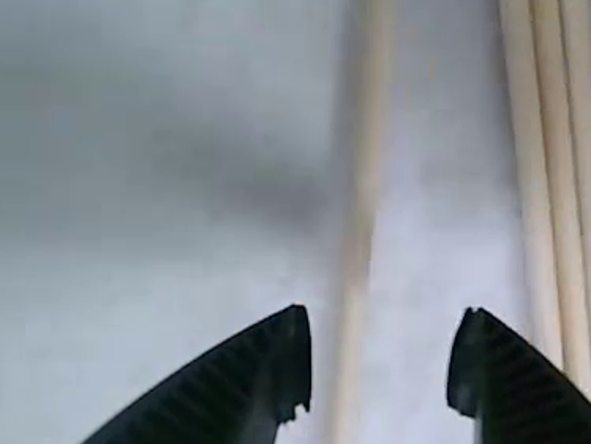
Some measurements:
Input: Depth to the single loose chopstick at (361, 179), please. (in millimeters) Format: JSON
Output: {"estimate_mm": 150}
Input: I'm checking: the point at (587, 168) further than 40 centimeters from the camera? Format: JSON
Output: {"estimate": false}
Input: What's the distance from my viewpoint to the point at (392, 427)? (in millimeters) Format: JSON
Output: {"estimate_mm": 157}
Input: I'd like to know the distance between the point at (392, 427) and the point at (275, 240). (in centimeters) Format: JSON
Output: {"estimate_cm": 4.9}
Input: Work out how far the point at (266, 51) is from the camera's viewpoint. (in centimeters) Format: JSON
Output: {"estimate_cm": 14.4}
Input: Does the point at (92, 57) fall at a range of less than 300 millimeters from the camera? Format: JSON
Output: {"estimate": true}
